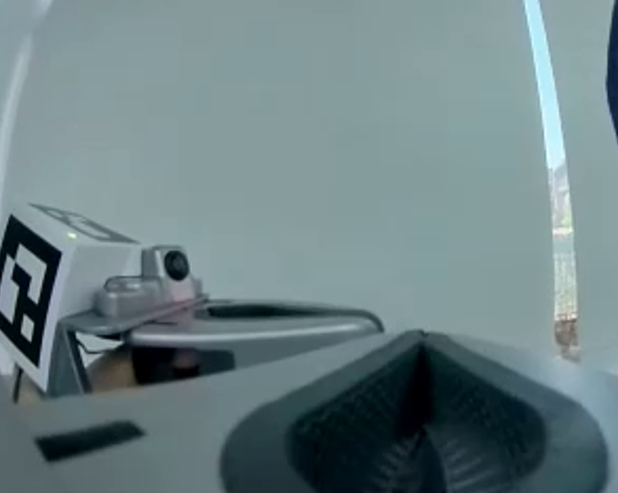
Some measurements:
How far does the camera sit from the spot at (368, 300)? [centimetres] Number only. 70.8
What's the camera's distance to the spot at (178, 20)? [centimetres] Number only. 81.4
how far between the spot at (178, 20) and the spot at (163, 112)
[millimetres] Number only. 283
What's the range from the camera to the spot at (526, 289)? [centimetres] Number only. 61.0
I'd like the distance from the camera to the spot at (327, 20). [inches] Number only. 27.3
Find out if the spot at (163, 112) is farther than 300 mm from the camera yes
